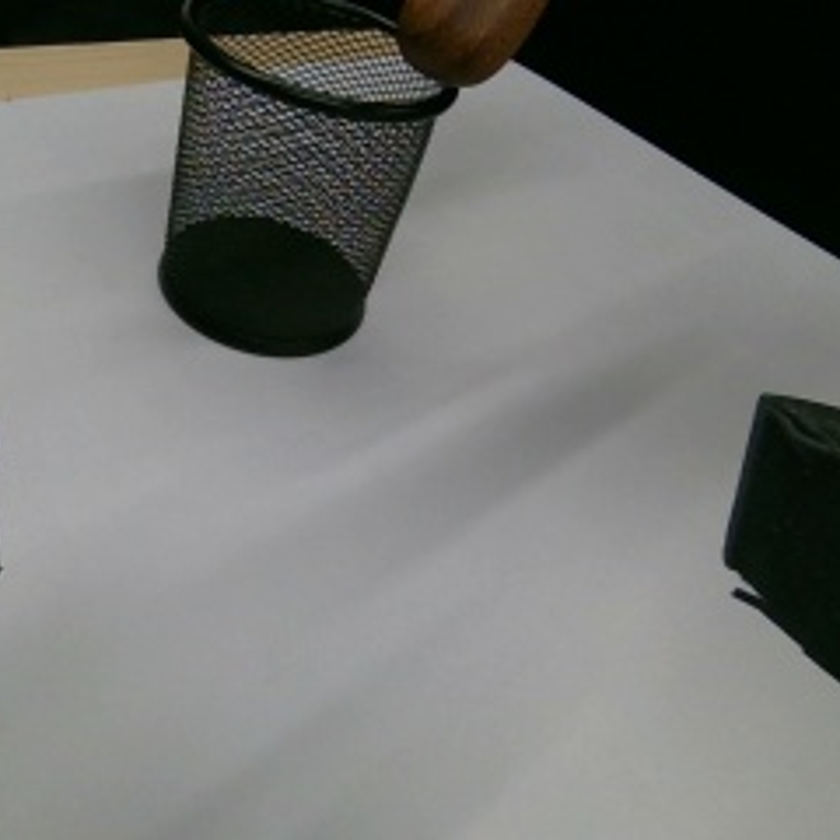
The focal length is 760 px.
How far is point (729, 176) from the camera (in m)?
0.55
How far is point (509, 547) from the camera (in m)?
0.24
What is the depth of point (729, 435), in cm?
31.6
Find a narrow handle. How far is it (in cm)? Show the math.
Pixel: (463, 36)
Edge pixels: (400, 43), (519, 43)
Size in the image = 519 - 400 = 119 px
Real size ≈ 2.8 cm
Distance = focal length × real size / size in the image = 760 × 2.8 / 119 = 17.9 cm
